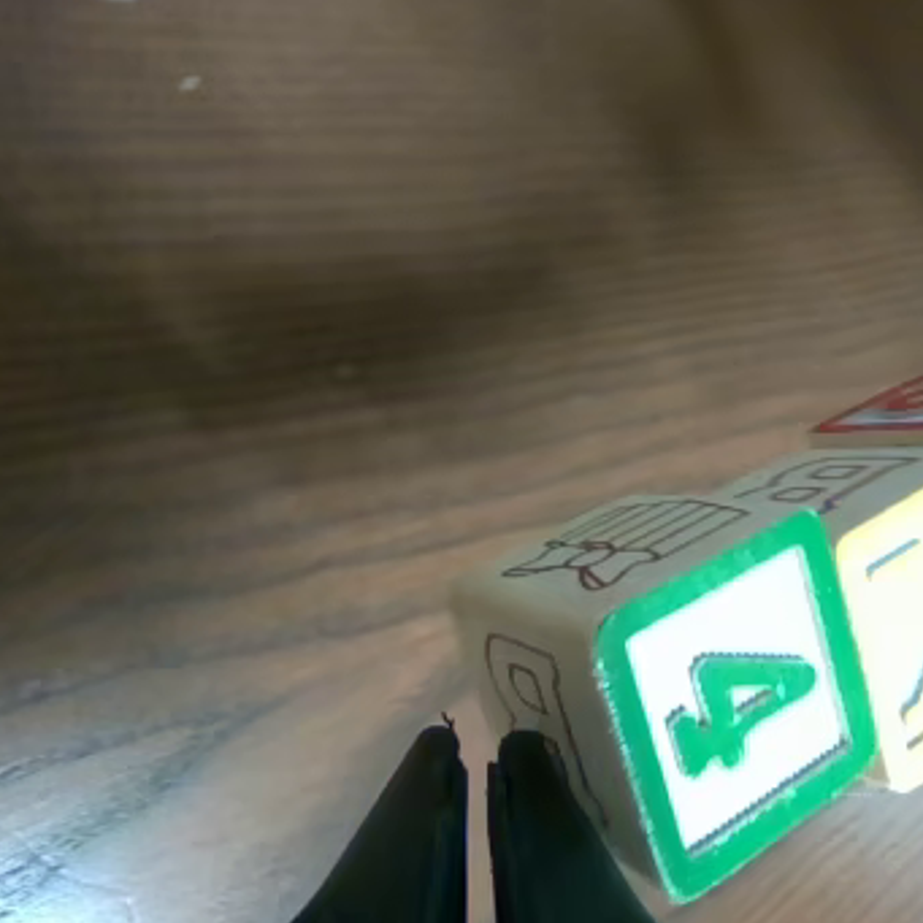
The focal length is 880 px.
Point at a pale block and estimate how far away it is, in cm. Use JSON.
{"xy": [656, 634], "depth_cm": 8.0}
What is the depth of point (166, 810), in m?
0.146
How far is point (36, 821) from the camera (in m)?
0.135
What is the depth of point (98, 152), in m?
0.147
